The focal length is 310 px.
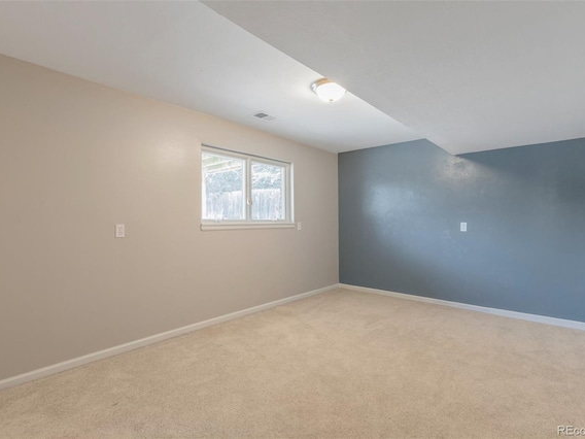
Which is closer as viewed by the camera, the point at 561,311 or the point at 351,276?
the point at 561,311

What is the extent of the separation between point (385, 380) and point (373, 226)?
3011mm

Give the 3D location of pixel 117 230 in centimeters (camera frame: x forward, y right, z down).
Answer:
(278, -154, 10)

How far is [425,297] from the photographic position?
14.7ft

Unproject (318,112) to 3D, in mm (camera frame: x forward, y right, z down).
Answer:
(3350, 282, -1140)

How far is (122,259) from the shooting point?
281 centimetres

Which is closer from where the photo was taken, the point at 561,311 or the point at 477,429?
the point at 477,429

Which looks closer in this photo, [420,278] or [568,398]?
[568,398]

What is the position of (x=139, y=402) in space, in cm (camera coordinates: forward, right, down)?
(202, -98, 118)

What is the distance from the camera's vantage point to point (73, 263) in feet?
8.29

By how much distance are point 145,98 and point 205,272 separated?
1842mm

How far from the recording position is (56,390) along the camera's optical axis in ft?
7.15

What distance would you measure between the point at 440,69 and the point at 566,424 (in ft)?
7.11

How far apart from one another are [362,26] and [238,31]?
2.71 feet

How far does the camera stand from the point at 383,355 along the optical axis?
8.82 feet

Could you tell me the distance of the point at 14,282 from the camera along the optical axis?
7.40ft

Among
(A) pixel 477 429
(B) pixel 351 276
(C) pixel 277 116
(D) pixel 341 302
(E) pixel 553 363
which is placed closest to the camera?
(A) pixel 477 429

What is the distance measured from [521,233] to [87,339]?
469 cm

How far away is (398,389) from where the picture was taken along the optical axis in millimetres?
2149

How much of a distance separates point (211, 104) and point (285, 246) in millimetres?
2147

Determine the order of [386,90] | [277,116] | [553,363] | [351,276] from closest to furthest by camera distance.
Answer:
[386,90]
[553,363]
[277,116]
[351,276]

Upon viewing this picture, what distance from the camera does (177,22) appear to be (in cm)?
182

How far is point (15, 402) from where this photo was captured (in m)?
2.04
